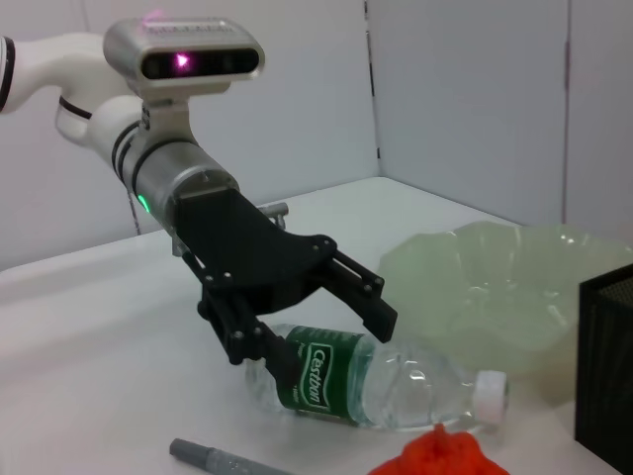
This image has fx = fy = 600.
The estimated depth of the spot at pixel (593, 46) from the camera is 564 millimeters.
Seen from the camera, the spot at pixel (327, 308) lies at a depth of 590 millimeters.
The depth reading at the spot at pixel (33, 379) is 533 millimeters.
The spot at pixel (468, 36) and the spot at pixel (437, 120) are 130 millimeters apart.
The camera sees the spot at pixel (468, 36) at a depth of 718 millimeters.
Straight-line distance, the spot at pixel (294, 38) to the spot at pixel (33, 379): 584 millimeters.
